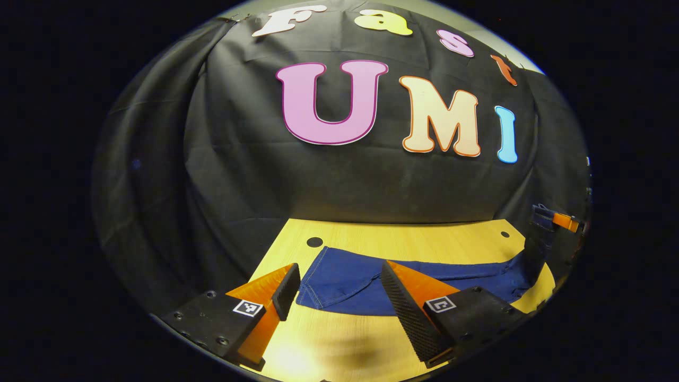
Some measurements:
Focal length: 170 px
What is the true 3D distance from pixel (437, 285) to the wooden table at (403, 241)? about 47.5 cm
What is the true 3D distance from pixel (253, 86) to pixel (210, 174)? about 39.4 cm
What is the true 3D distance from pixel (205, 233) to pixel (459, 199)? about 105.1 cm
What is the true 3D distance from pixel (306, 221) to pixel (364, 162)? about 33.6 cm
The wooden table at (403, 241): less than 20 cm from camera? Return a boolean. false
